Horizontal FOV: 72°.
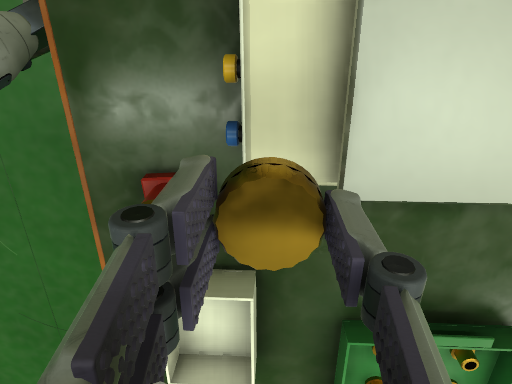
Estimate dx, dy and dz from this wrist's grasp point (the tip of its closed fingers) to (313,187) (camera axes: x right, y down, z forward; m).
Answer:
(0.017, -0.016, 0.003)

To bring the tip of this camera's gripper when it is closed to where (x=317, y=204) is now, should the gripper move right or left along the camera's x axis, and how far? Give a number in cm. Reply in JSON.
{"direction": "right", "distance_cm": 1.8}

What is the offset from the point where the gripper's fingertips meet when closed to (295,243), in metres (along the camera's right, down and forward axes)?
(0.010, 0.006, 0.007)

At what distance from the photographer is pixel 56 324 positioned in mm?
1518

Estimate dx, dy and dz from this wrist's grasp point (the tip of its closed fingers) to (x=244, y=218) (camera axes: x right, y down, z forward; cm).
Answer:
(-1.0, -0.4, 0.3)

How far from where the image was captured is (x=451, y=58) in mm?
177

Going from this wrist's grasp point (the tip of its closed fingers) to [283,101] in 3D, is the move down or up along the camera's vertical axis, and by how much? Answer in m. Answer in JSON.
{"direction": "up", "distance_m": 0.068}

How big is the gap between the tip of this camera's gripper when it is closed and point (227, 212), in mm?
17

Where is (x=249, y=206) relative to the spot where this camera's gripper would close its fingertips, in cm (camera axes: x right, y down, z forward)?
(-0.8, -0.9, 0.1)

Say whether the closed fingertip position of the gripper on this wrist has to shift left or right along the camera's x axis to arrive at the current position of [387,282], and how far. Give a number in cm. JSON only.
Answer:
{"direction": "right", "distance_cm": 2.9}

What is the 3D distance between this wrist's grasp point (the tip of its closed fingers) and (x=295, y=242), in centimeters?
1.4

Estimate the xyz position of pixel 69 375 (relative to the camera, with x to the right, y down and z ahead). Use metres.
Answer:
(-0.029, 0.028, 0.054)

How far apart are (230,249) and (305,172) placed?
0.043 meters

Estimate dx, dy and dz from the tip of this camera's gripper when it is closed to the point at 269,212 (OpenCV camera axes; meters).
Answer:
(0.000, -0.006, 0.002)

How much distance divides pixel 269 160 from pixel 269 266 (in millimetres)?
43

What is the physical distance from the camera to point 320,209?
0.133 m

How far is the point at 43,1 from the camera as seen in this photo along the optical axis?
0.256 metres

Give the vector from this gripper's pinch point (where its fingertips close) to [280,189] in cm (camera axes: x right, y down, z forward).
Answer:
(0.4, -1.5, -0.2)

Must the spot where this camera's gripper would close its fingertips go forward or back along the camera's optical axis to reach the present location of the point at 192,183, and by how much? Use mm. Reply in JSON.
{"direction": "back", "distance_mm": 18}

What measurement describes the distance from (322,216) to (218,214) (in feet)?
0.130
